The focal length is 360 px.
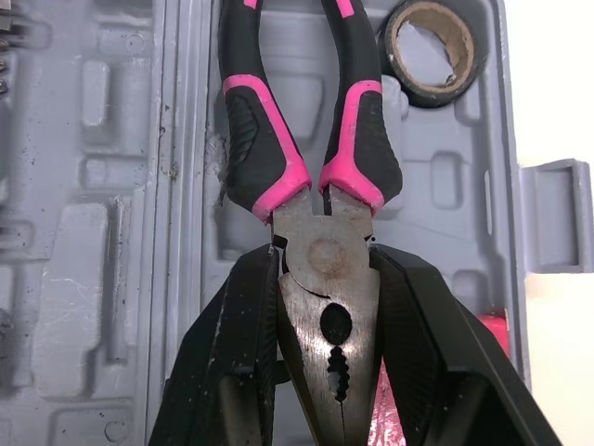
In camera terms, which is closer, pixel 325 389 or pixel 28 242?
pixel 325 389

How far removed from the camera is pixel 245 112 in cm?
10.0

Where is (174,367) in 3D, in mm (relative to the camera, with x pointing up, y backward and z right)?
(-24, -61, -21)

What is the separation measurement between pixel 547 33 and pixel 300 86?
4.81 inches

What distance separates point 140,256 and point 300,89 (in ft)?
0.28

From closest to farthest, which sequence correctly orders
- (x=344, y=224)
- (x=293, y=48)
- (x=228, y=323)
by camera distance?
1. (x=228, y=323)
2. (x=344, y=224)
3. (x=293, y=48)

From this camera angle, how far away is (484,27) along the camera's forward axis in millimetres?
146

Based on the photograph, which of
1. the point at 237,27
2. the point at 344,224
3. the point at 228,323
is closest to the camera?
the point at 228,323

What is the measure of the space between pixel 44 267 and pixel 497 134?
0.17 m

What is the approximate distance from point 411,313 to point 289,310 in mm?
27

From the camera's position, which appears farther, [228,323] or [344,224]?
[344,224]

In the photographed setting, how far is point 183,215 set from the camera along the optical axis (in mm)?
121

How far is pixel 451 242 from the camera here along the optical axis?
0.454 feet

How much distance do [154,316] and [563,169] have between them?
14.9cm

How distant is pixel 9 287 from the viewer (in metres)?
0.12

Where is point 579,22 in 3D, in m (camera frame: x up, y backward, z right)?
(0.096, -0.169, 0.132)

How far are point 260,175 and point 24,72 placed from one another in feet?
0.35

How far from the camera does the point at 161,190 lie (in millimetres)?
120

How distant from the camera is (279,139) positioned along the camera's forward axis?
0.10 meters

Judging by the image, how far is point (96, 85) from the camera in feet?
0.43

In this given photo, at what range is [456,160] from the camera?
0.473 feet

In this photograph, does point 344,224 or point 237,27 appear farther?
point 237,27

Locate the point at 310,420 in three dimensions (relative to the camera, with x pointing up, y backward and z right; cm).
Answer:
(-4.1, -7.7, 0.2)
